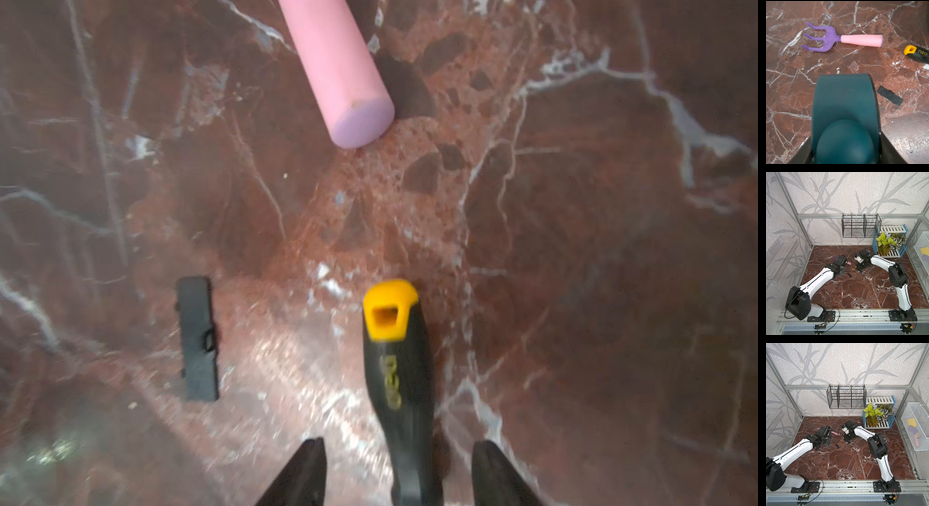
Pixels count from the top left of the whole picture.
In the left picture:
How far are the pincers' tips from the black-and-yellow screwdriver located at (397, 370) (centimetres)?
Approx. 2.3 cm

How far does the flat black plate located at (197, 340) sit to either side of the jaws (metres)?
Left 0.098 m

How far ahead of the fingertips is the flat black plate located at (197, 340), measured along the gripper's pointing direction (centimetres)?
Approx. 5.8 cm

